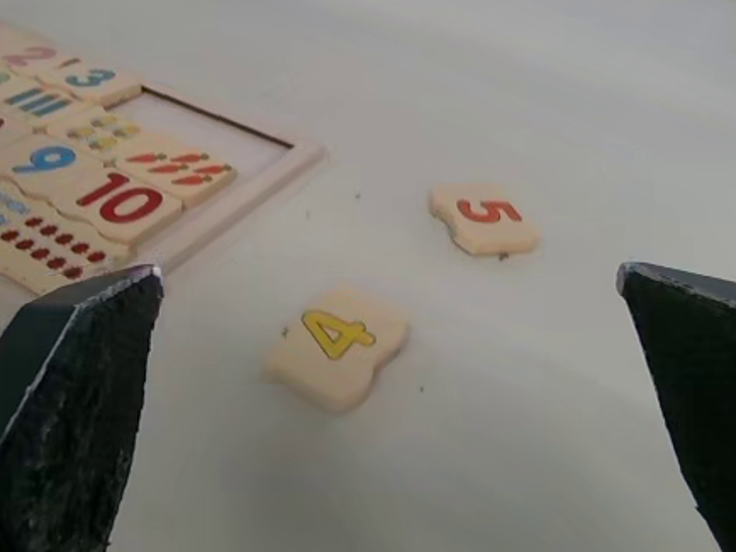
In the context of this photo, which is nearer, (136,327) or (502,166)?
(136,327)

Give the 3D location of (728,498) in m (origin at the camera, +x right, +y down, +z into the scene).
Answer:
(0.042, 0.026, 0.081)

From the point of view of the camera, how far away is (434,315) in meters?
0.196

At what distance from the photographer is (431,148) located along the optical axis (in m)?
0.272

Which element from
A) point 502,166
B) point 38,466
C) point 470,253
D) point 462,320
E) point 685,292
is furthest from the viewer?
point 502,166

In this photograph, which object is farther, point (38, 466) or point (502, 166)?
point (502, 166)

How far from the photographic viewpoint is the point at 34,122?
9.40 inches

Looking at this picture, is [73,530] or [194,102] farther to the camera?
[194,102]

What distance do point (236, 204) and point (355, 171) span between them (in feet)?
0.170

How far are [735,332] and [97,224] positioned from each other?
0.177m

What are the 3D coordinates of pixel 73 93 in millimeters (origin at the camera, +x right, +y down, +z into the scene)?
(-122, -75, 258)

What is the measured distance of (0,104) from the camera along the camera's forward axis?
0.806 feet

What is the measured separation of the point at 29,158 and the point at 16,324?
6.94 inches

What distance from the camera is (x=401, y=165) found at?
25.9 centimetres

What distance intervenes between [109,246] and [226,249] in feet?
0.116

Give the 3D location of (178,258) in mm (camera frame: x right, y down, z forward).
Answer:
(-58, -6, 197)

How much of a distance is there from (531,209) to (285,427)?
13.4 cm

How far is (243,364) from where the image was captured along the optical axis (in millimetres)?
171

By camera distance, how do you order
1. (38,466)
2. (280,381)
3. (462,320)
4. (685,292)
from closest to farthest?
1. (38,466)
2. (685,292)
3. (280,381)
4. (462,320)

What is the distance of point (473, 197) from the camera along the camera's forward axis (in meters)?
0.243

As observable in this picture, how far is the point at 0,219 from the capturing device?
0.194 m

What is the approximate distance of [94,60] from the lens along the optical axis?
0.298m

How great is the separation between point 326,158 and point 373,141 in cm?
2.6
